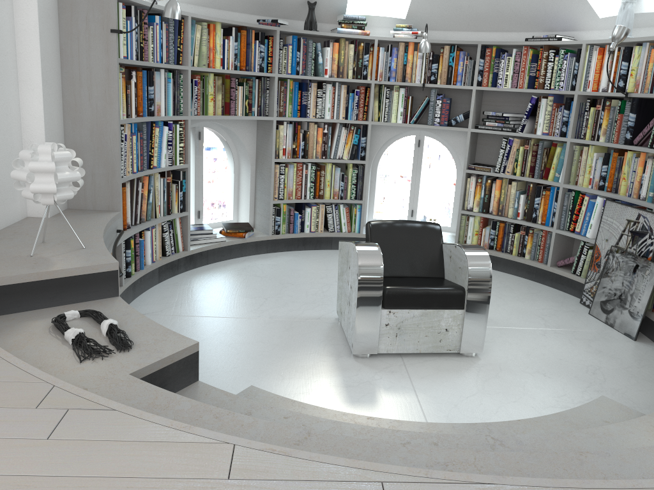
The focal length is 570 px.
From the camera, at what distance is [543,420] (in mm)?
2528

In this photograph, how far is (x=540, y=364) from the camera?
3451 millimetres

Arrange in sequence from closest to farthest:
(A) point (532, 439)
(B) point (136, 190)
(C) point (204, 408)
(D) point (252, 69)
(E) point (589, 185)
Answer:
(C) point (204, 408) < (A) point (532, 439) < (B) point (136, 190) < (E) point (589, 185) < (D) point (252, 69)

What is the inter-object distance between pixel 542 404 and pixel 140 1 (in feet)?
11.4

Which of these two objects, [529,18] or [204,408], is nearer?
[204,408]

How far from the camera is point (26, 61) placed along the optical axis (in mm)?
3209

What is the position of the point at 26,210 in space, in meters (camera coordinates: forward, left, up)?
(3.40, 1.80, 0.11)

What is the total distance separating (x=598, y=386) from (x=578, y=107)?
2400 mm

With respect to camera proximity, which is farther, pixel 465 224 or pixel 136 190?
pixel 465 224

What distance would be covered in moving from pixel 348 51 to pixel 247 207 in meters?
1.77

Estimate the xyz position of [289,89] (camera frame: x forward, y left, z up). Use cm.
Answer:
(519, 34, 128)

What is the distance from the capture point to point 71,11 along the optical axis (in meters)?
3.41

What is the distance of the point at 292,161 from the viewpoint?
17.4 ft

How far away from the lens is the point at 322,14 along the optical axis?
17.5 ft

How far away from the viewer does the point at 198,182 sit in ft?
30.7

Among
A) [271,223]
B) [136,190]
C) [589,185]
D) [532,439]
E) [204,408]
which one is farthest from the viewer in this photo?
[271,223]

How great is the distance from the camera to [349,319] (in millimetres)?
3496

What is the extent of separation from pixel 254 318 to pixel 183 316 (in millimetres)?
478

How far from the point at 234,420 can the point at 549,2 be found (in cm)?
439

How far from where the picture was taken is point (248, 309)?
401 centimetres

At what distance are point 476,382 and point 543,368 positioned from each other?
508 mm

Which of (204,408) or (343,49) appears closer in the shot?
(204,408)

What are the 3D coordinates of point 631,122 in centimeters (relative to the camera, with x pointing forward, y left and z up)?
(421, -227, 78)
